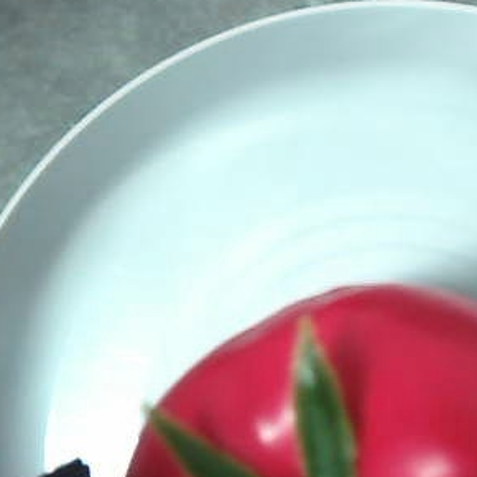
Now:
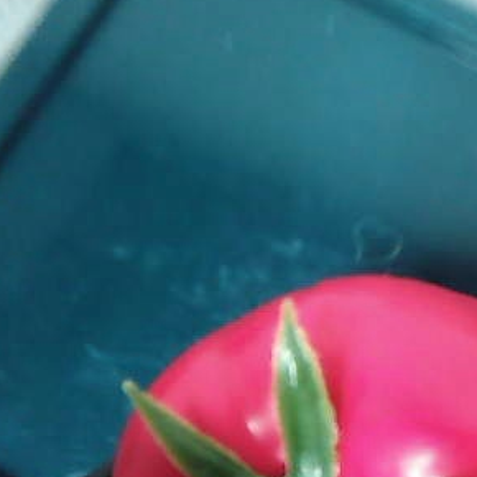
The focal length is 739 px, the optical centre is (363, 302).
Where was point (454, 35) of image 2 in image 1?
out of view
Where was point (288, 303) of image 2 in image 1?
moved
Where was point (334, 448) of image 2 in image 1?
moved
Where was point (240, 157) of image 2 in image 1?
out of view
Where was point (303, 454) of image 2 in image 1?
moved
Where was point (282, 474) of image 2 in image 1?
moved
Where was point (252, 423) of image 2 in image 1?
moved
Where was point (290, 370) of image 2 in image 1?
moved
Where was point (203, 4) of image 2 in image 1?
out of view
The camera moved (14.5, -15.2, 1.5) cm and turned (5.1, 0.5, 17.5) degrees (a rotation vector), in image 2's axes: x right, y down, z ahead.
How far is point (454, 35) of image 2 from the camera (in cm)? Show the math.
In image 1: out of view, so can't triangulate
Depth by eye ≈ 18.6 cm
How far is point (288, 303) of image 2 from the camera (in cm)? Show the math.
In image 1: it moved, so can't triangulate
Depth by eye ≈ 11.3 cm
